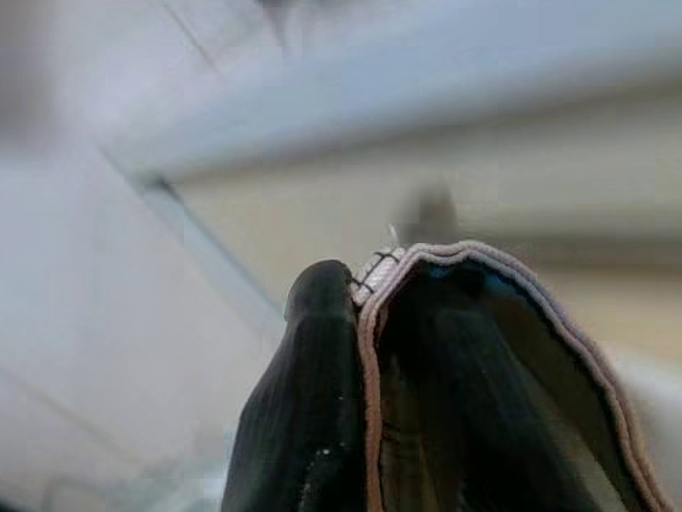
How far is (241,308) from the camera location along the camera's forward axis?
45.9 cm

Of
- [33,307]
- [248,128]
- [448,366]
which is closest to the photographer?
[448,366]

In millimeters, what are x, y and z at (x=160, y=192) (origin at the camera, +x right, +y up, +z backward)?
(-148, 52, -407)

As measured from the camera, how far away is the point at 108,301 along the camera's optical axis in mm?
387

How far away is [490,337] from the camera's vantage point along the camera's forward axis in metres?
0.067

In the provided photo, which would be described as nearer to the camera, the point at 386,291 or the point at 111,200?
the point at 386,291

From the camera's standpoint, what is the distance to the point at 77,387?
37.6 centimetres

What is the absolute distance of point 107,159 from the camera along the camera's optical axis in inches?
14.99

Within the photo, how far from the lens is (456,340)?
6.7cm

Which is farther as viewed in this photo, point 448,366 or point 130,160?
point 130,160

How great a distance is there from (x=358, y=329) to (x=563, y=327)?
33mm

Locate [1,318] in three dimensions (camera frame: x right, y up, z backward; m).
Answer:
(-0.235, -0.043, -0.344)

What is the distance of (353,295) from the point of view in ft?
0.263

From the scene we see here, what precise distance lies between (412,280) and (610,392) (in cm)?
3.4

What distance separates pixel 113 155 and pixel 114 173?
1.4 cm

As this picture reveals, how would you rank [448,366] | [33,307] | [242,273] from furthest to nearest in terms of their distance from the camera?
[242,273] > [33,307] > [448,366]

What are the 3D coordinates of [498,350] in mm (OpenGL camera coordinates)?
(21, -12, -65)

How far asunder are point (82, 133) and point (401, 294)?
367mm

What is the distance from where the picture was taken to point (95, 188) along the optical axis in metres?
0.376

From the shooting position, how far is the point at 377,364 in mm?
73

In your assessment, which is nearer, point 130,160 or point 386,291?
point 386,291

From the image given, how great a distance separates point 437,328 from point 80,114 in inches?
15.01

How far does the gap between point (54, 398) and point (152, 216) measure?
0.154 metres
